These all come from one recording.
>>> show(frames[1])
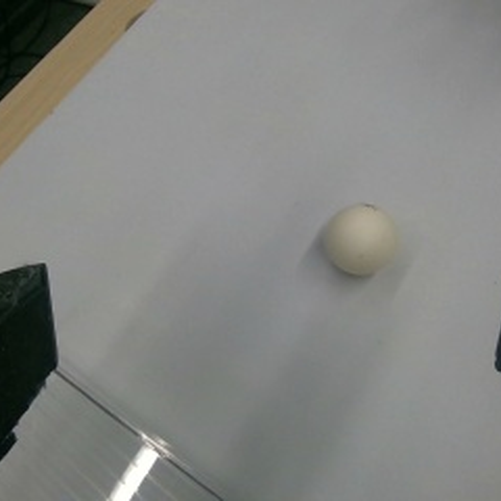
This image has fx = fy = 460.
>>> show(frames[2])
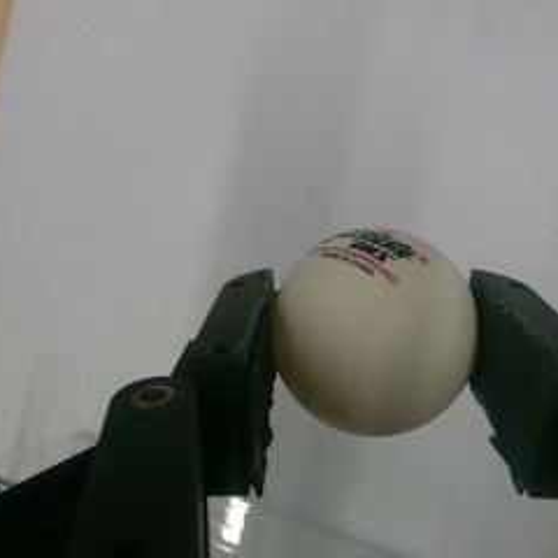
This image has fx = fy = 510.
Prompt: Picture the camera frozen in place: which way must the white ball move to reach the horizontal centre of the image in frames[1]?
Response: Left.

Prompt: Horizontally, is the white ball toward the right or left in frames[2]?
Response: Right.

